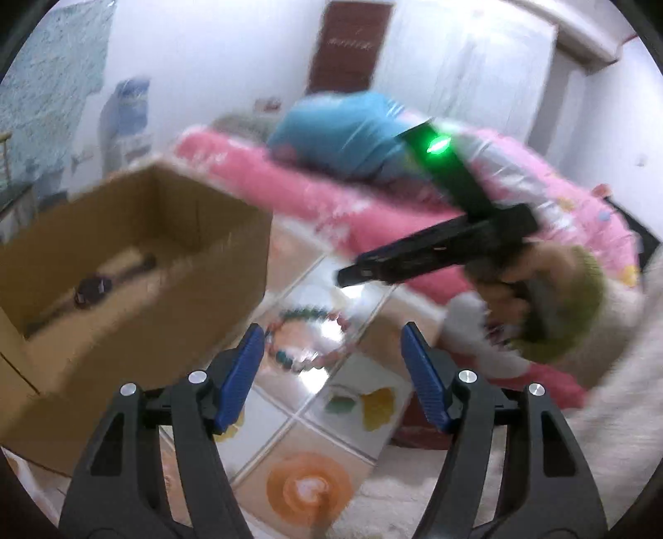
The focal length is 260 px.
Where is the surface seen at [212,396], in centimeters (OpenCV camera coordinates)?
(-3.8, 4.1, 6.5)

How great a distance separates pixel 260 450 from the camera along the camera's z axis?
150 millimetres

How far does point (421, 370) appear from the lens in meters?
0.08

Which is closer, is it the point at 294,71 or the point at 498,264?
the point at 498,264

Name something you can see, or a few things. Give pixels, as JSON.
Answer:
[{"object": "beaded necklace", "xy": [308, 338]}]

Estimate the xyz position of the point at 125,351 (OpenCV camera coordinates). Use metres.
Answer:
(-0.117, 0.049, 0.102)

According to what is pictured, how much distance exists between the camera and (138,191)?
9.51 inches

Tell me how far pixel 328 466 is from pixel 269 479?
0.154 ft

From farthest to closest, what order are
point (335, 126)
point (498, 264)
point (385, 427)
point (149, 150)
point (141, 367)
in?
point (149, 150) > point (335, 126) > point (385, 427) > point (498, 264) > point (141, 367)

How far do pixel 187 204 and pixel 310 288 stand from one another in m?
0.18

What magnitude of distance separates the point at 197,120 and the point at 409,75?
1953mm

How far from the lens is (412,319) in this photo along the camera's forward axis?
0.929ft

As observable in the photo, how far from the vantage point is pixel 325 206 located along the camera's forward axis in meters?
0.42

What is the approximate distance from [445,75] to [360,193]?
90.96 inches

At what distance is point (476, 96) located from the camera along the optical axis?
171.3 centimetres

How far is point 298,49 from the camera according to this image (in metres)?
1.84

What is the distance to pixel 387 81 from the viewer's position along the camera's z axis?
2.01 m

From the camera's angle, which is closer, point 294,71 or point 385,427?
point 385,427
